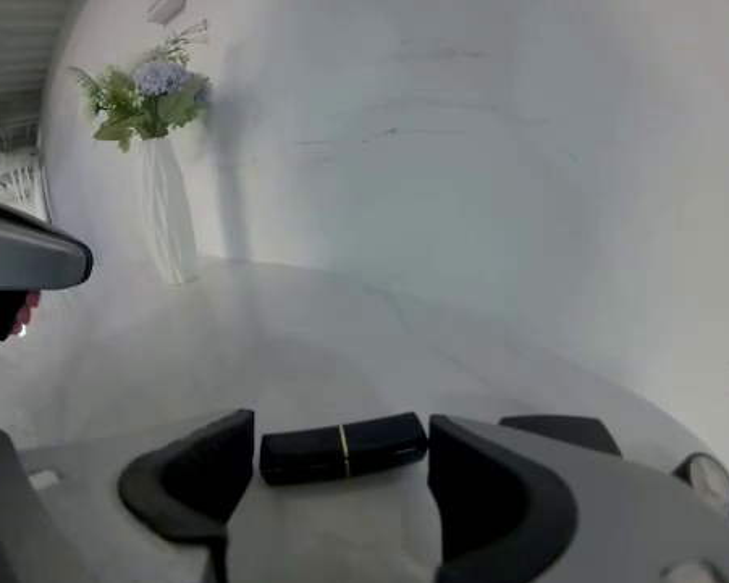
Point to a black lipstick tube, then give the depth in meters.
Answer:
[345,448], 0.084 meters

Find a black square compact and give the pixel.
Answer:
(558, 435)

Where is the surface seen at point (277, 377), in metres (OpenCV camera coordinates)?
(-0.060, 0.060, 0.156)

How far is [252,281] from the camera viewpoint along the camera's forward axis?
0.307m

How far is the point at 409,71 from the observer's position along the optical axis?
0.209 meters

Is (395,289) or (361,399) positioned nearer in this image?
(361,399)

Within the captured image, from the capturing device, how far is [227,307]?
9.56 inches

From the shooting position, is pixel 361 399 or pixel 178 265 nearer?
pixel 361 399

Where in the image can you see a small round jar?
(707, 480)

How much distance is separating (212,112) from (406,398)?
1.589 feet

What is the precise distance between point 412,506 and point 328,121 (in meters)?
0.356

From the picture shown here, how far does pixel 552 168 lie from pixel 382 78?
0.202 m

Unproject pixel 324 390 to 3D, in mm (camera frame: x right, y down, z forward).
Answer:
(-25, 64, 148)

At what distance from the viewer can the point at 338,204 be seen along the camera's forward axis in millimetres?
297

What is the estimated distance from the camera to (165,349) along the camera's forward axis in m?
0.172

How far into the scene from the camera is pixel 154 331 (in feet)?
0.634

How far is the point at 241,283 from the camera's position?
0.997ft

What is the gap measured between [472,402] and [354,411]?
0.240 ft

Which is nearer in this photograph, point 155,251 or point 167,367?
point 167,367

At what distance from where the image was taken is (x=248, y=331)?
20.4 centimetres
